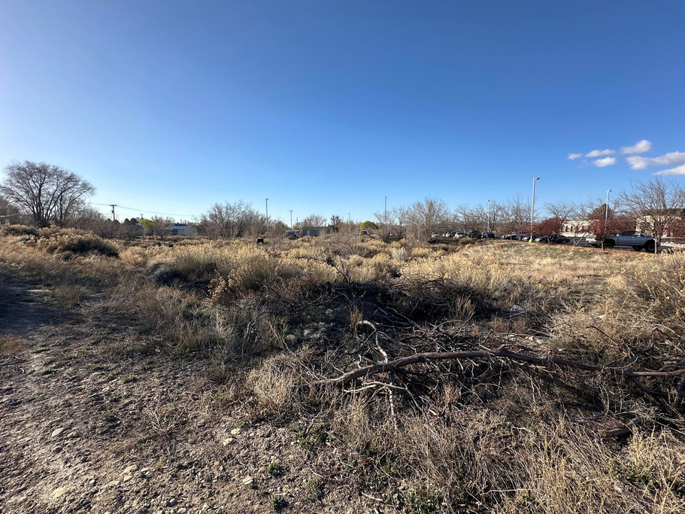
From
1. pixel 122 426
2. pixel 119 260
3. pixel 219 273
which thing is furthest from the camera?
pixel 119 260

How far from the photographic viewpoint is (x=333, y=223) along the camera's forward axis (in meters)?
42.2

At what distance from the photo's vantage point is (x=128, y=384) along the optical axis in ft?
10.9

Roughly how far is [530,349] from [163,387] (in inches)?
155

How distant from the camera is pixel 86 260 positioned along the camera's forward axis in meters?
11.4

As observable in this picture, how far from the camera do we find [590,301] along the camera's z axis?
20.6 feet

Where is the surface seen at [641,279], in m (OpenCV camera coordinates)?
(5.16, 0.40, 5.26)

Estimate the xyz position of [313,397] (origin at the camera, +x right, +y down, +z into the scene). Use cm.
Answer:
(-29, 141, 304)

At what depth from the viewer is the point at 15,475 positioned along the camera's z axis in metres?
2.06

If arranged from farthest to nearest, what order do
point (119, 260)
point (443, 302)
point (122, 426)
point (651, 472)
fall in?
point (119, 260) > point (443, 302) > point (122, 426) > point (651, 472)

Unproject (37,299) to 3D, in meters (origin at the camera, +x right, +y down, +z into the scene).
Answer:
(-6.55, 0.94, 6.59)

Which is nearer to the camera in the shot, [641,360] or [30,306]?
[641,360]

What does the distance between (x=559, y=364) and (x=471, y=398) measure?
944 millimetres

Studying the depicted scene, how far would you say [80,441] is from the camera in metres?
2.41

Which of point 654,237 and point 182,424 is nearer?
point 182,424

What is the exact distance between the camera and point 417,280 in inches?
239

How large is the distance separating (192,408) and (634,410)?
390cm

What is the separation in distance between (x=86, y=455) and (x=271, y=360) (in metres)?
1.77

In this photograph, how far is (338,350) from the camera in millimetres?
4025

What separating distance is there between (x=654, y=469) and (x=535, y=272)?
31.3 ft

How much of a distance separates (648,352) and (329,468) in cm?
333

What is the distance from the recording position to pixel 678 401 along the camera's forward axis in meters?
2.68

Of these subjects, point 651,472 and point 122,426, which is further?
point 122,426
